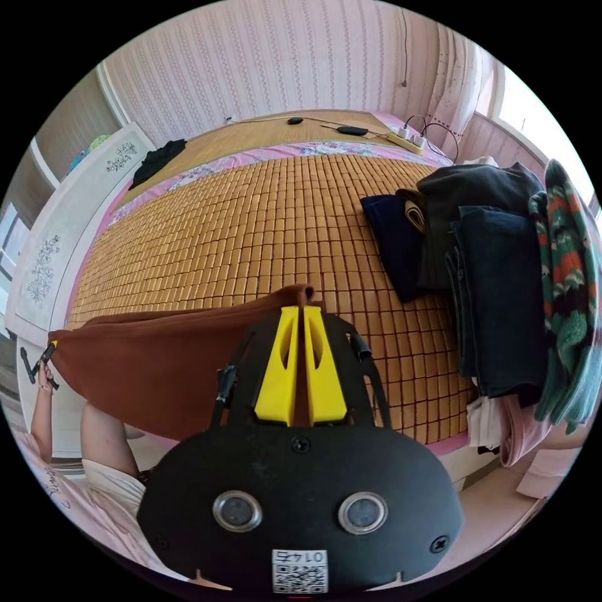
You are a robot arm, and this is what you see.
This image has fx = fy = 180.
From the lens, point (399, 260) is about 260 millimeters away.
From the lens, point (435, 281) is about 224 millimeters away.
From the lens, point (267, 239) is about 339 millimeters away.
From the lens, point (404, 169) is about 408 millimeters away.
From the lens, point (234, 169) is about 479 millimeters away.
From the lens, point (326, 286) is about 287 millimeters away.
